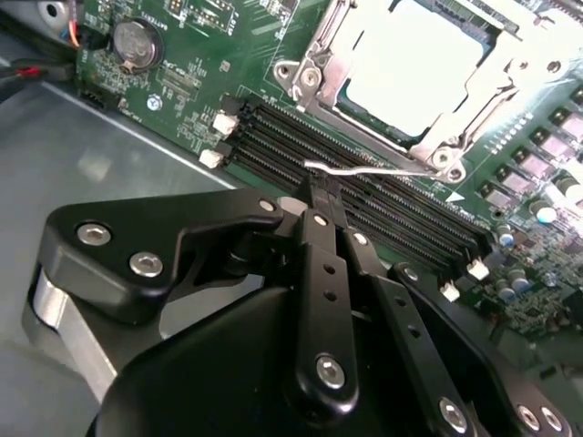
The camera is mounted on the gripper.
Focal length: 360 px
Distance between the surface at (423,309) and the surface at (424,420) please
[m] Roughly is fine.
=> 0.05 m
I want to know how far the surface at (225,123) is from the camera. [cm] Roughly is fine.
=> 16 cm
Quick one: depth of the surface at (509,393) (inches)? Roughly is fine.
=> 3 in
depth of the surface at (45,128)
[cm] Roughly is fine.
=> 16 cm
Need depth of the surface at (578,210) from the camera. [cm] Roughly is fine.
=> 17 cm
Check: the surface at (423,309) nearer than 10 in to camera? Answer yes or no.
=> Yes
